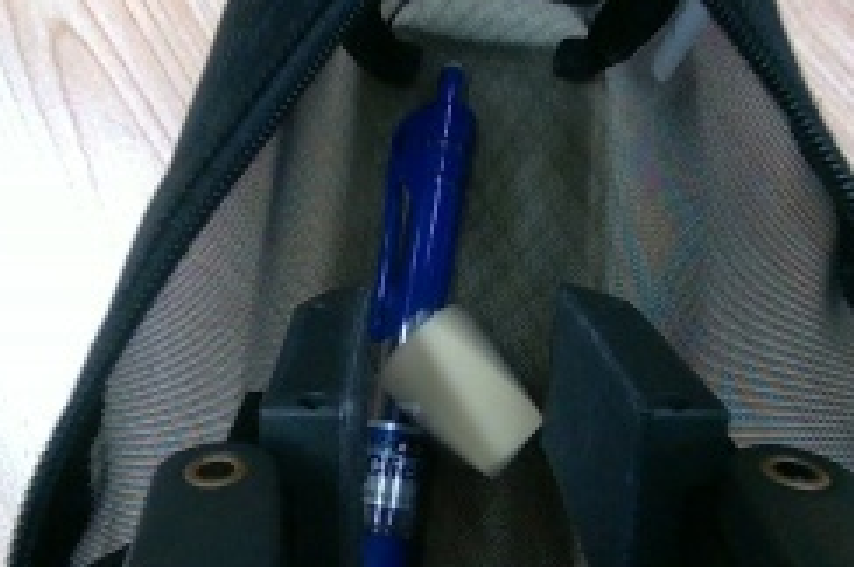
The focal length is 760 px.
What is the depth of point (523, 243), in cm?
15.9
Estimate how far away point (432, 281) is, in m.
0.150
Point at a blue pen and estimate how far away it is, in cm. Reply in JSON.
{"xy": [432, 134], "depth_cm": 15.4}
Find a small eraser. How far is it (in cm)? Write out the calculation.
Location: (449, 379)
Edges: (427, 430), (498, 358)
Size in the image = √((498 - 427)² + (430 - 358)²) = 101 px
Physical size ≈ 1.8 cm
Depth = focal length · physical size / size in the image = 760 · 1.8 / 101 = 13.5 cm
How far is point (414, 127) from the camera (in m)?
0.156
